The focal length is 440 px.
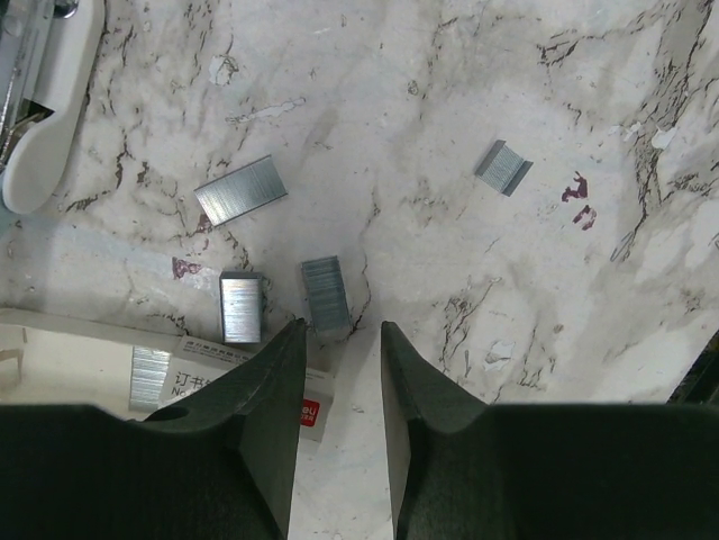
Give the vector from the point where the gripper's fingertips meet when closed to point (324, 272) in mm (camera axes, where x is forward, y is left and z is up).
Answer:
(2, 7, 20)

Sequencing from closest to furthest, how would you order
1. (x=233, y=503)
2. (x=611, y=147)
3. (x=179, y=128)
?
(x=233, y=503) → (x=179, y=128) → (x=611, y=147)

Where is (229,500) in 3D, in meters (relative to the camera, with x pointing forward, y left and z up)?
(0.062, 0.019, -0.032)

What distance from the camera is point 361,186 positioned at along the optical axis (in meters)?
0.143

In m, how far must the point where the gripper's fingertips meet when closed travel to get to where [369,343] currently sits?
0.018

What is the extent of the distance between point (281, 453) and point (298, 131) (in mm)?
91

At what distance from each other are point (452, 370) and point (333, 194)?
0.084m

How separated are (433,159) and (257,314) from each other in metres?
0.077

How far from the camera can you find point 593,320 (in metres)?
0.174

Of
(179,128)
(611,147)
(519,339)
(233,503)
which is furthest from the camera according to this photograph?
(519,339)

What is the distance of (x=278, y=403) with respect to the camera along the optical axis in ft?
0.298

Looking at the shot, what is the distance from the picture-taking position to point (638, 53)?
0.457 ft

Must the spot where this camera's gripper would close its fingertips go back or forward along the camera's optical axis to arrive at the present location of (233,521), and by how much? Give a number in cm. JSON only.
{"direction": "back", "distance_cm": 8.1}

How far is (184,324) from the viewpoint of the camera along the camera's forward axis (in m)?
0.151

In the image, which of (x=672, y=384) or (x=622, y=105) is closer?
(x=622, y=105)

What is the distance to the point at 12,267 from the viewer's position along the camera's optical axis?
137 millimetres

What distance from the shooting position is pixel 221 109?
129 mm

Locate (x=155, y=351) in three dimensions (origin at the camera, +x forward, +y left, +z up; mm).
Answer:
(143, 68, -25)

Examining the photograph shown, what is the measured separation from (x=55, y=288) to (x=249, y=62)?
0.095m

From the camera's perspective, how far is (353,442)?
17.9 centimetres

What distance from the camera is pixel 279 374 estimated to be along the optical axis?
9.7 cm

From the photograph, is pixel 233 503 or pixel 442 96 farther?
pixel 442 96

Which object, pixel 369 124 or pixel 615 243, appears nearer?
pixel 369 124

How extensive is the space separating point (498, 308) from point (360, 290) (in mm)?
53

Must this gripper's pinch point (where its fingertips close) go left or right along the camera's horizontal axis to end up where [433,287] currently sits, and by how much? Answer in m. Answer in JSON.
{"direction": "right", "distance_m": 0.032}

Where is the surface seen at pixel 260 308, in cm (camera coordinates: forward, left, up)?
(14.7, 3.4, -1.1)

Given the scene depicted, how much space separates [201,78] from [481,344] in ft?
0.434
